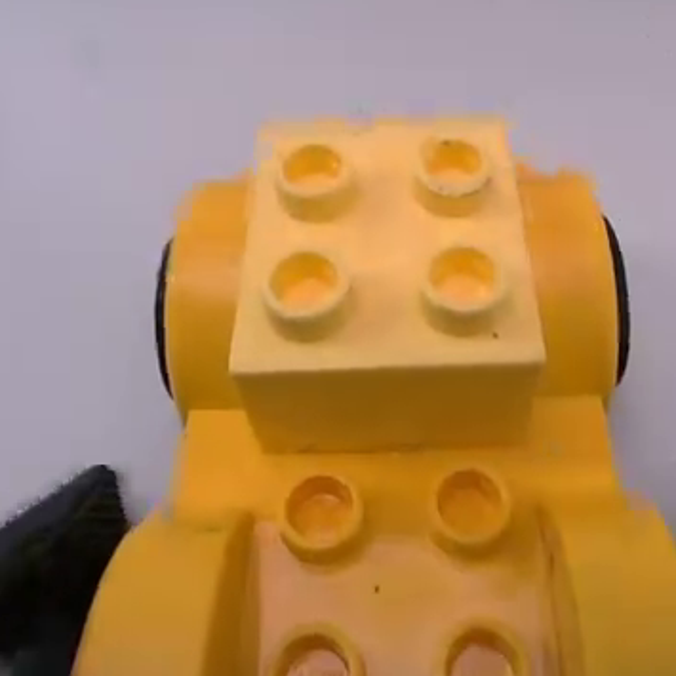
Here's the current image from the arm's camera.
Input: The black wheel at (623, 353) relative to the end effector axis, up/down, as seen from the wrist camera?
Output: 0.017 m up.
Input: The yellow block at (387, 330) relative to the end effector axis, up/down, as seen from the wrist camera?
a. 0.032 m down b. 0.032 m up
Output: b
Input: The black wheel at (623, 353) — how far ahead of the fingertips along the approach axis?
Output: 0.009 m.
Input: Is the black wheel at (623, 353) left or right of the robot hand?
a. right b. left
Output: a
